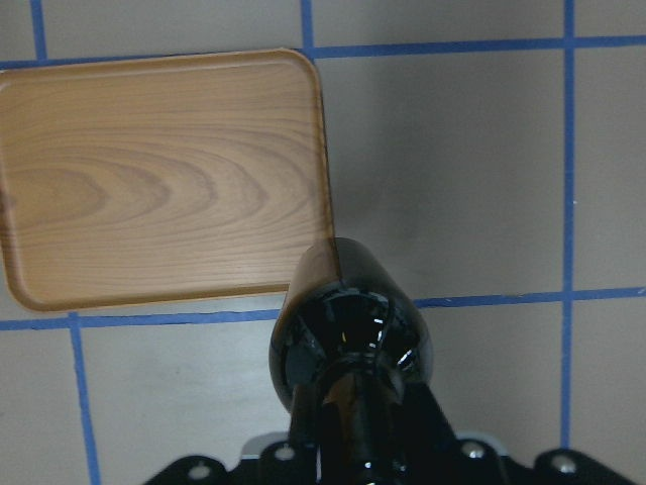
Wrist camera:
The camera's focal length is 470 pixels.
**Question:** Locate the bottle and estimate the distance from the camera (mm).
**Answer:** (347, 334), 187 mm

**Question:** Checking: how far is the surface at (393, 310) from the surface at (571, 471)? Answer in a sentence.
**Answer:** A straight line from the surface at (393, 310) to the surface at (571, 471) would be 101 mm long.

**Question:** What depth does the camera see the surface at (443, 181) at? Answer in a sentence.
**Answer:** The surface at (443, 181) is at a depth of 447 mm.

